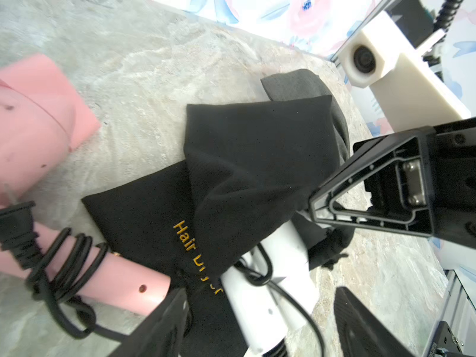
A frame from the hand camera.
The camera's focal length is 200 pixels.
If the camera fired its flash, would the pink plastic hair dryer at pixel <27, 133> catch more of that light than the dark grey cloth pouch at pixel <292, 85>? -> yes
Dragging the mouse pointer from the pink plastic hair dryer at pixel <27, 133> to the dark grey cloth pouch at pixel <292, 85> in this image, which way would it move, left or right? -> right
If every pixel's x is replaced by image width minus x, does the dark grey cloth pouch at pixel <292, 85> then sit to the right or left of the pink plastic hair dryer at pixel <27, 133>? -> left
